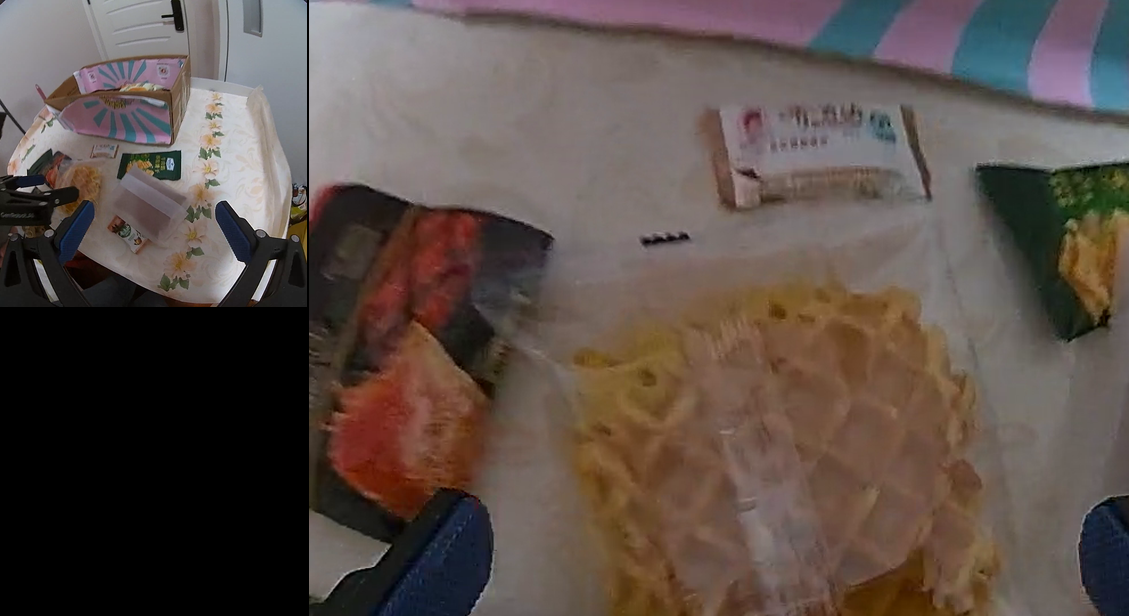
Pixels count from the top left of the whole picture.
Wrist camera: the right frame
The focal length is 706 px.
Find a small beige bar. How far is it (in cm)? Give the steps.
Pixel: (816, 158)
Endpoints: (711, 160), (920, 147)
Size in pixels = √((920 − 711)² + (160 − 147)²) = 209 px
Actual size ≈ 5.5 cm
Depth = focal length × actual size ÷ size in pixels = 706 × 5.5 ÷ 209 = 18.6 cm
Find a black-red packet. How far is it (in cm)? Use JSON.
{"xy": [368, 343], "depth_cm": 12.8}
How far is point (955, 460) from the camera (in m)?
0.133
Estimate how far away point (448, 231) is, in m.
0.140
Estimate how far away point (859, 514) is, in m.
0.124
